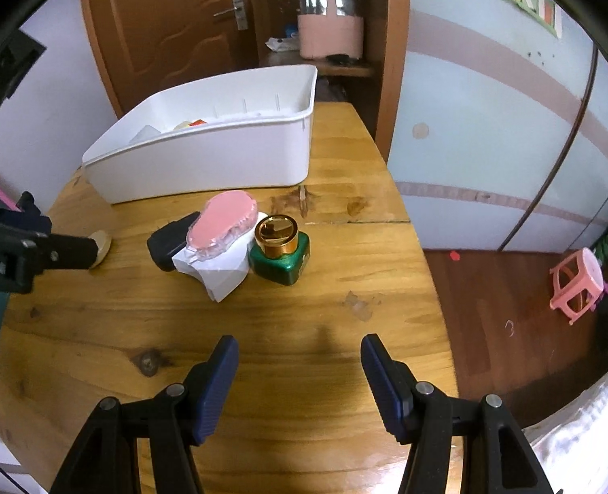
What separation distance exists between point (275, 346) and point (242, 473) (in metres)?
0.09

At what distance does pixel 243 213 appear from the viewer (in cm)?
19.1

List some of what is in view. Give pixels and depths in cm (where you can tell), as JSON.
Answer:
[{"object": "wooden door", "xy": [168, 38]}, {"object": "pink container", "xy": [331, 34]}, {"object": "black plug adapter", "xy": [168, 242], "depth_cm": 19.0}, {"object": "white bin", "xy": [216, 167], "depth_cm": 23.0}, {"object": "pink brush", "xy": [222, 222], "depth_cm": 18.3}, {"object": "gold cap", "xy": [279, 248], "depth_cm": 16.3}]

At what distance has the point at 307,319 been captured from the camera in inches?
6.69

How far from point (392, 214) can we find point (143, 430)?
0.24 m

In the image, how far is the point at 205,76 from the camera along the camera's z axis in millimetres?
906

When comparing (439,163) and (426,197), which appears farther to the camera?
(426,197)

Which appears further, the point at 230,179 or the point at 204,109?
the point at 204,109

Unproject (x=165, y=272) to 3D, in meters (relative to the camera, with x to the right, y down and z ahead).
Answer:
(-0.125, 0.020, 0.200)

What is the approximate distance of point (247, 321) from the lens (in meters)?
0.17

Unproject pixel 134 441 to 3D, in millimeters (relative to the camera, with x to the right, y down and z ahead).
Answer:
(-59, 64, 50)

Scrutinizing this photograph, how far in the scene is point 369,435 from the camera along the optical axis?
11.9cm

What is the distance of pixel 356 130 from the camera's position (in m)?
0.34

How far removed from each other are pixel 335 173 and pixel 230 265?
160 mm

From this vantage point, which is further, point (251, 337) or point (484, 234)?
point (484, 234)

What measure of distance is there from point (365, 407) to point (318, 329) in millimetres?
63

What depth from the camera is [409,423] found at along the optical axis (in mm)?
58

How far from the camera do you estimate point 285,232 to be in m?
0.17
